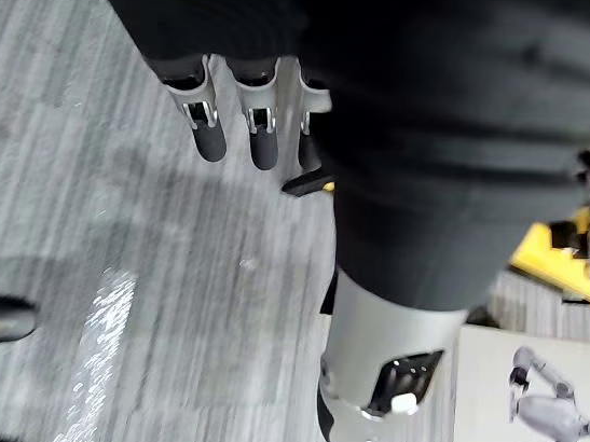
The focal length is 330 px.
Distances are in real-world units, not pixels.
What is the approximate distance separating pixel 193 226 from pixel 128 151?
173 millimetres

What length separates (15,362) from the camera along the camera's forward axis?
0.49 m

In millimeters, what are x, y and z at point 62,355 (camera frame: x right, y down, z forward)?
(-373, 216, 522)

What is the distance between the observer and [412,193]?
0.205 ft

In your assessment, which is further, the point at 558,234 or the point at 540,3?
the point at 558,234

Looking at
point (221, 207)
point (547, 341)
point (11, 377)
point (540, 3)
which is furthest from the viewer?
point (547, 341)

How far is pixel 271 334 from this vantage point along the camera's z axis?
69.3cm

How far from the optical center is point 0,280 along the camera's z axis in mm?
493

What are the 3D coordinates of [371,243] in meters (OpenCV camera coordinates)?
(0.018, 0.005, 0.076)

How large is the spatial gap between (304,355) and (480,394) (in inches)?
27.27

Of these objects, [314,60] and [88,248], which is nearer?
[314,60]

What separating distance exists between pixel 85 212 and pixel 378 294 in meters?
0.60

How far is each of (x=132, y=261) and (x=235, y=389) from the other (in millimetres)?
319

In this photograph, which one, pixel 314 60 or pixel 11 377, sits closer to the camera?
pixel 314 60

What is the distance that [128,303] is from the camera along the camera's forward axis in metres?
0.57

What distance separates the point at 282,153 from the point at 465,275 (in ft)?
2.40

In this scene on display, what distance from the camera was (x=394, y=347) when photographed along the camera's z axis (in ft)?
0.30

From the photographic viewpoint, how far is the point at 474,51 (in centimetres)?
4.8

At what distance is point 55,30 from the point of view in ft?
1.87

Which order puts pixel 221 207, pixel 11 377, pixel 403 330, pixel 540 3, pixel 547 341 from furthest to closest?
pixel 547 341 > pixel 221 207 > pixel 11 377 > pixel 403 330 > pixel 540 3

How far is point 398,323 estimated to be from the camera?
91mm

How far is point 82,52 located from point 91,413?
1.986 ft

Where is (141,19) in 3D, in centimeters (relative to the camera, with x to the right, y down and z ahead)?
(-3.0, -3.9, 6.7)
